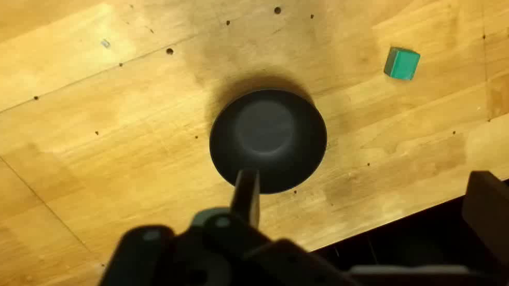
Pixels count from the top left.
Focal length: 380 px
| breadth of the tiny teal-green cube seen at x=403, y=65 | 4.6 centimetres |
